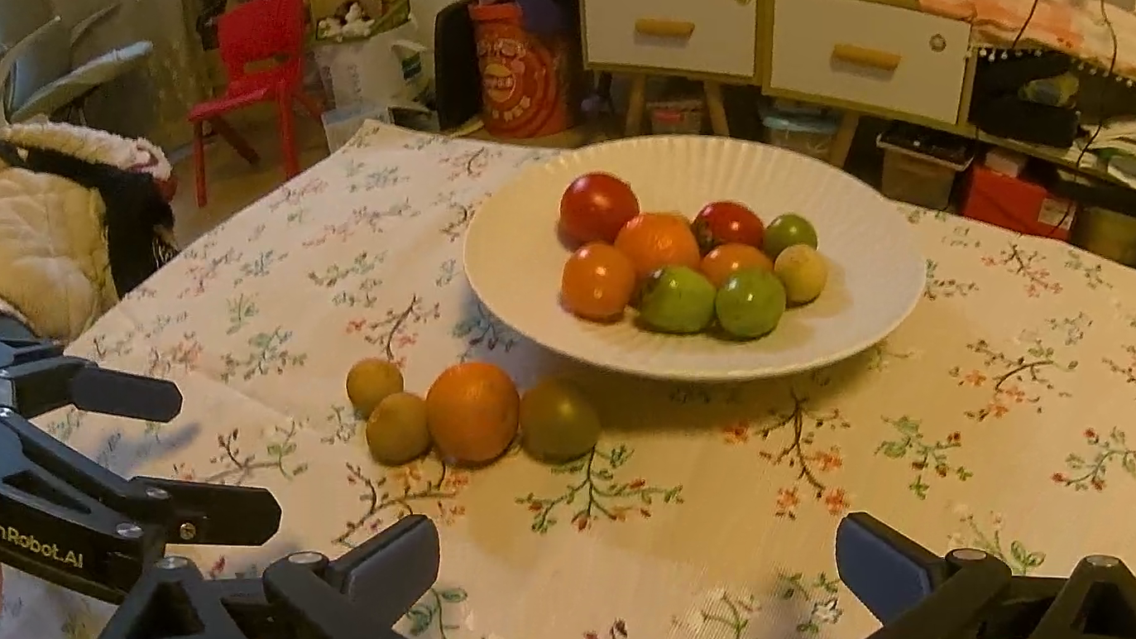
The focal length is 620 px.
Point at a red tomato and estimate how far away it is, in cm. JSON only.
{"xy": [596, 207], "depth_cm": 27.8}
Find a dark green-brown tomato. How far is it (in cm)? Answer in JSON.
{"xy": [559, 420], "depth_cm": 21.3}
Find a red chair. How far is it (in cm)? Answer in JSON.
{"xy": [254, 61], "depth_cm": 127.3}
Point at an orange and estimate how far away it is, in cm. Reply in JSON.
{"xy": [474, 409], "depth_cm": 20.9}
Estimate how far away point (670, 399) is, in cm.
24.0
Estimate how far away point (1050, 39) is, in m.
0.737
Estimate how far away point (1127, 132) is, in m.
0.774
